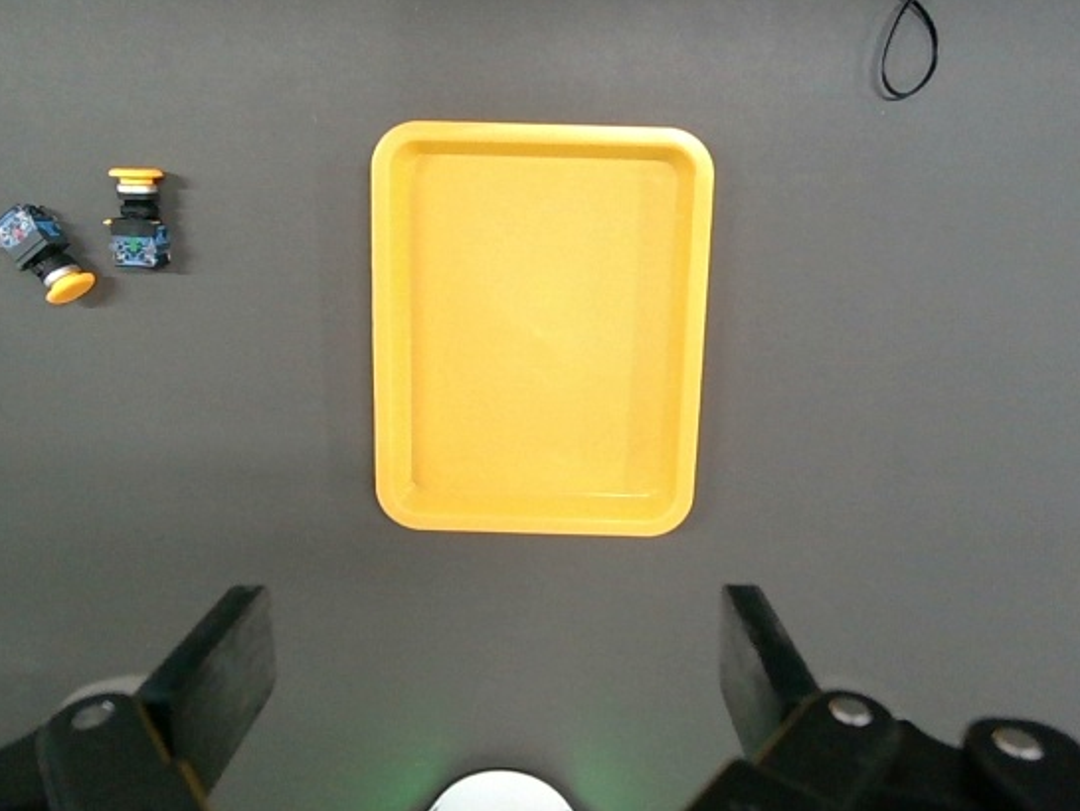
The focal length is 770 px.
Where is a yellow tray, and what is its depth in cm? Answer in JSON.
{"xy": [540, 252], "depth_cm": 62.6}
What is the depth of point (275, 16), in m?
0.601
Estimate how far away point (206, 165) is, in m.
0.624
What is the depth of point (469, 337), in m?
0.640
